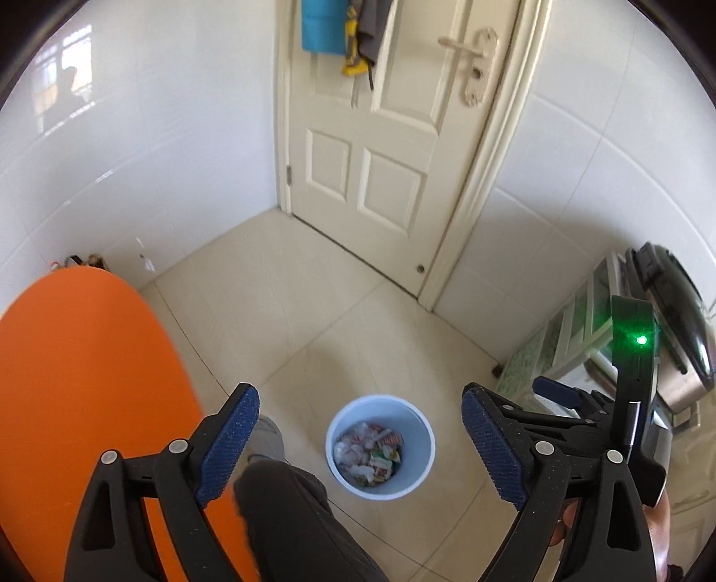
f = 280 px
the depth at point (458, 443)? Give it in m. The camera sees point (458, 443) at a depth of 0.912 metres.
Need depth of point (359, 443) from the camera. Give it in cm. The camera sees point (359, 443) at a depth of 79.8 centimetres.
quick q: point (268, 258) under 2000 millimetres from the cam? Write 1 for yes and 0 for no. 1
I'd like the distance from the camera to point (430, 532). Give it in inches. Point (430, 532) appears at a camera distance of 27.3 inches.
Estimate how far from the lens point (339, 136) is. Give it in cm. Point (339, 136) appears at a camera distance of 99.5 centimetres.
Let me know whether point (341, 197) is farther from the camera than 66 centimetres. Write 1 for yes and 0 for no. 1
